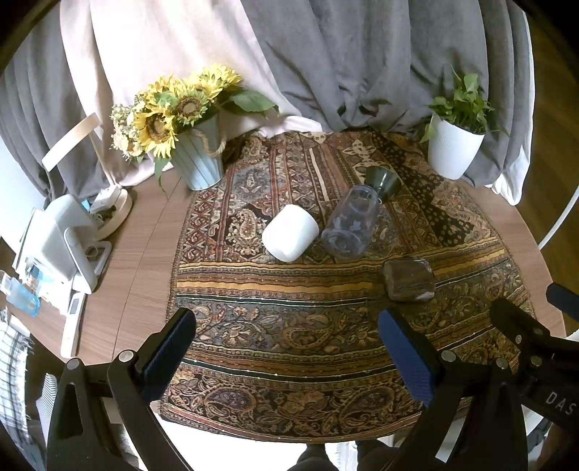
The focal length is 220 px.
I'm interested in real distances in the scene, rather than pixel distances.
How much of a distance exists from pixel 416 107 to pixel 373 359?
23.93 inches

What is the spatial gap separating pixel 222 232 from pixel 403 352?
370 millimetres

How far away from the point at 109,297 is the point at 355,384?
466mm

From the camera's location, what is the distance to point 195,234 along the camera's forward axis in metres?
0.406

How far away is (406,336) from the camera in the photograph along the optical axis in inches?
3.07

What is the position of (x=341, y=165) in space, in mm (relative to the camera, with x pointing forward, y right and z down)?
(486, 128, -188)

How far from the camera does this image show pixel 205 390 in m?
0.238

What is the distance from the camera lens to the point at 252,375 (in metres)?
0.249

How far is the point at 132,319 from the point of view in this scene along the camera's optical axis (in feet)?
1.020

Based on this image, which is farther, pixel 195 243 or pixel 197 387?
pixel 195 243

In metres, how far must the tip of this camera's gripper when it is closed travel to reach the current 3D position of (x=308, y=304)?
0.179

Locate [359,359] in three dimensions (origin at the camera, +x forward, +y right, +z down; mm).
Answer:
(247, 92, 144)

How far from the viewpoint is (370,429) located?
18.8cm

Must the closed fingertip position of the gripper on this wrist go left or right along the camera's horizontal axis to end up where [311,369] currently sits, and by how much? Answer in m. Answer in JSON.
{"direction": "right", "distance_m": 0.030}

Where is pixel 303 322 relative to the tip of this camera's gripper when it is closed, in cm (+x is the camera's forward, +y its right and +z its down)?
(15.7, 2.2, 6.9)

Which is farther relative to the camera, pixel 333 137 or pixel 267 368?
pixel 333 137

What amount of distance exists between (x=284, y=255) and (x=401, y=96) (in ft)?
1.464

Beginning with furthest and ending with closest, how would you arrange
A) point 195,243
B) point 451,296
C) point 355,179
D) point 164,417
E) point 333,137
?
point 333,137
point 355,179
point 195,243
point 451,296
point 164,417

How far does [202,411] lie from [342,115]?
66.3cm

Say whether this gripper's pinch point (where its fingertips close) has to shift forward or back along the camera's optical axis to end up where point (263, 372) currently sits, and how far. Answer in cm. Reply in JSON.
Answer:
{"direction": "forward", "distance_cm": 12.1}

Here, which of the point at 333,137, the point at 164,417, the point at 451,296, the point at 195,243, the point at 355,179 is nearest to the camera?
the point at 164,417

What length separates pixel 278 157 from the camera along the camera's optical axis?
21.10 inches

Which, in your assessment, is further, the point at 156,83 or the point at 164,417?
the point at 156,83

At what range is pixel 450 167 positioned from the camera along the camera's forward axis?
41.3cm

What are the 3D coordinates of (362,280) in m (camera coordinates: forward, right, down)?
(0.312, 0.110, 0.050)

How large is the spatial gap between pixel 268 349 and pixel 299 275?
4.67 inches

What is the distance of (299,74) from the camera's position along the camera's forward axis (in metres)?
0.427
